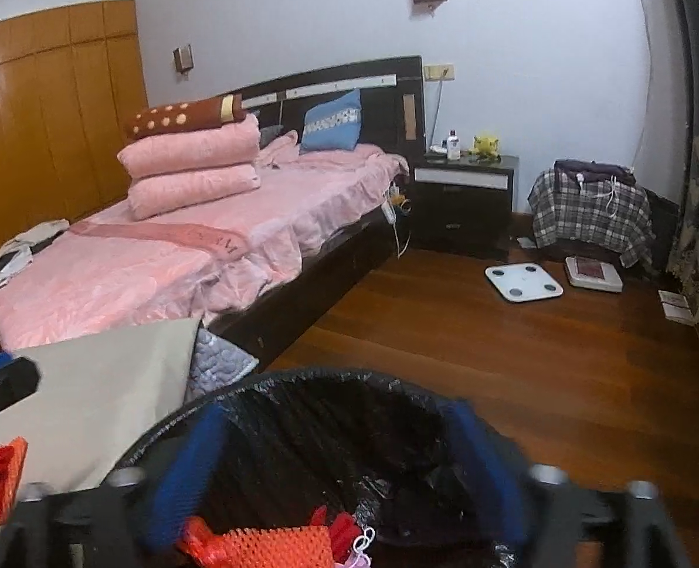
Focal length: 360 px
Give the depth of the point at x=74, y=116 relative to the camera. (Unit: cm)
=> 232.9 cm
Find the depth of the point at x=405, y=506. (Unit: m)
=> 0.288 m
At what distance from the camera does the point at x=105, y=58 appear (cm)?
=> 239.1 cm
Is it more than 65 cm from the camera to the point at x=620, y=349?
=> Yes
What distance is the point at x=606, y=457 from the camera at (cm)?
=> 67.0 cm
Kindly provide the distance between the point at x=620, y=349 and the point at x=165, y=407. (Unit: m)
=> 1.346 m
